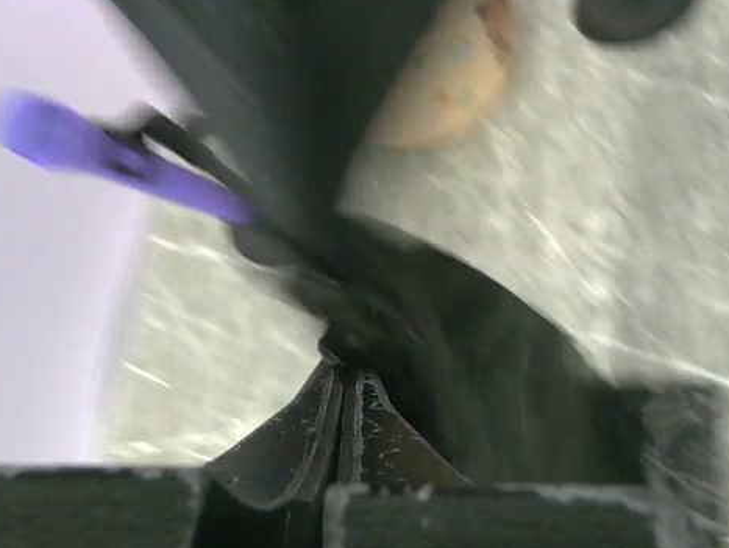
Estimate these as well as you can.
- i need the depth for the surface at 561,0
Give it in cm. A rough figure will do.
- Looks like 59 cm.
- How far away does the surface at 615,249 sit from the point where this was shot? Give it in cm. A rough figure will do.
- Depth: 49 cm.
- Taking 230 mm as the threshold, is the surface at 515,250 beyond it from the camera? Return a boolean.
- true
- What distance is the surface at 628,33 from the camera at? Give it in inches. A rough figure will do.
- Somewhere near 21 in.
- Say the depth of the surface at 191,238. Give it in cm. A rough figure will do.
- I'd say 70 cm.
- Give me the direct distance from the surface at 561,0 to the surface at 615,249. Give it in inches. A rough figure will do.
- Roughly 11 in in a straight line.
